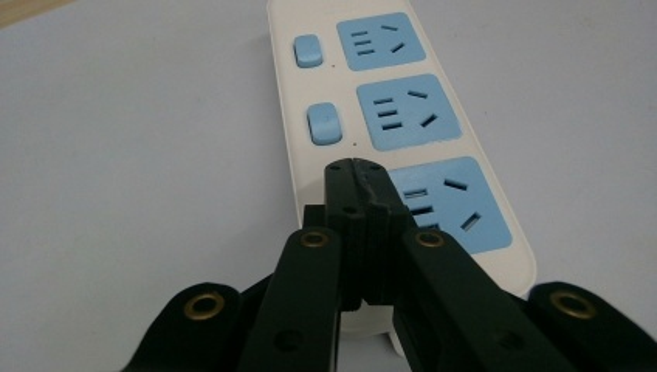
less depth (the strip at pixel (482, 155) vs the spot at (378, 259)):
spot at (378, 259)
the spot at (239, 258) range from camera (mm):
137
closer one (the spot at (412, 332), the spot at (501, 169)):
spot at (412, 332)
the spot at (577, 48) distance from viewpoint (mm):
183
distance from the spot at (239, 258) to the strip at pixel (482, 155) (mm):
101
